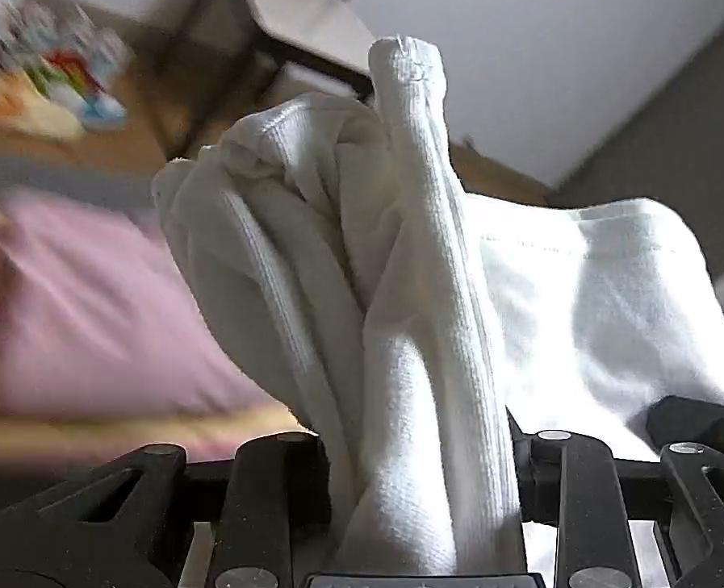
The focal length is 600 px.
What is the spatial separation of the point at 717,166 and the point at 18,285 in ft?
9.38

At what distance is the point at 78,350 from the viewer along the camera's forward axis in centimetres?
28.0

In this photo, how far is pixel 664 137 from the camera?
259.9 cm

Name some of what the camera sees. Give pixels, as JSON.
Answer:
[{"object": "white garment", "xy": [424, 319]}]

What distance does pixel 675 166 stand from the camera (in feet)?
8.39

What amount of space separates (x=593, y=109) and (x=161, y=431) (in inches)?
106.72

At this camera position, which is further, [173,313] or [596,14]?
[596,14]

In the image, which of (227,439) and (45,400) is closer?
(45,400)

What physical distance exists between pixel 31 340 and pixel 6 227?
67mm

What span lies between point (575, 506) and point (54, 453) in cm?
28.8

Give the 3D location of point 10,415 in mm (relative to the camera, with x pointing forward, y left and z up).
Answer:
(269, 182, -63)

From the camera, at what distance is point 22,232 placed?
0.29m

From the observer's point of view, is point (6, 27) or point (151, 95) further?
point (151, 95)

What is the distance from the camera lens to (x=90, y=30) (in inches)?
50.19

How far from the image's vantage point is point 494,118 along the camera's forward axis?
2.38 metres

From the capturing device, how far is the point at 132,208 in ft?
1.49

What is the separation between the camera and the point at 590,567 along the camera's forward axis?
64mm

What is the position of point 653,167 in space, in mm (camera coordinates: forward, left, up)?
(2636, -1402, 611)
